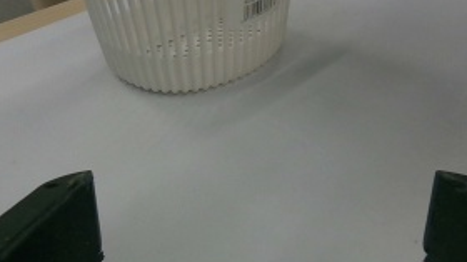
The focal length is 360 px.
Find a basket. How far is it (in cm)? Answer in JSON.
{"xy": [184, 24], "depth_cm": 22.2}
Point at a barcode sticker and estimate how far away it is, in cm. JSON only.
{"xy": [259, 0], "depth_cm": 22.7}
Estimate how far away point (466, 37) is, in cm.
30.8
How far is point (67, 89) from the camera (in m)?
0.27
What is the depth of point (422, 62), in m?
0.28
